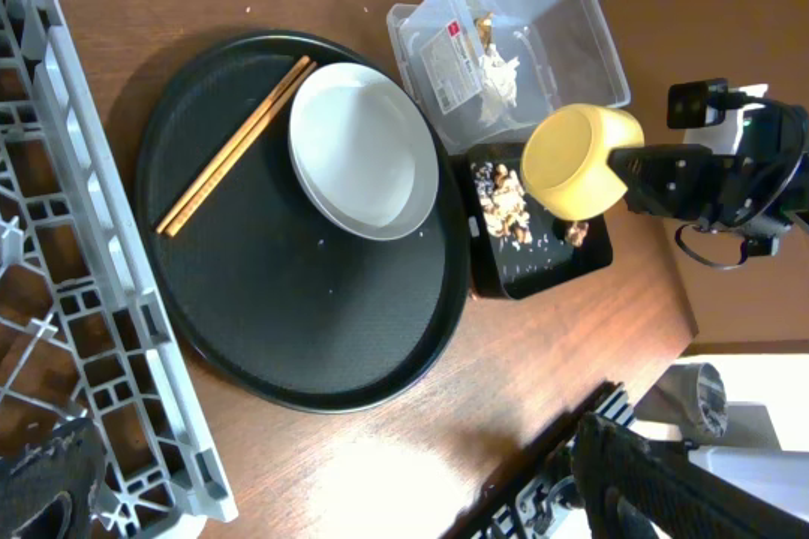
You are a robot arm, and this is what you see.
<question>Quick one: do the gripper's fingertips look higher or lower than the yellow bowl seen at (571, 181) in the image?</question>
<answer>Lower</answer>
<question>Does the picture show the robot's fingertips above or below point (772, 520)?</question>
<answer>Above</answer>
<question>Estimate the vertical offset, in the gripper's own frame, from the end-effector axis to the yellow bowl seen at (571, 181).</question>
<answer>5.0 cm down</answer>
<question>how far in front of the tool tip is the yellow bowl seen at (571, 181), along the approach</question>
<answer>About 37.0 cm</answer>
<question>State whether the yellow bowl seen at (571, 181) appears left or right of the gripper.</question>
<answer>Right</answer>
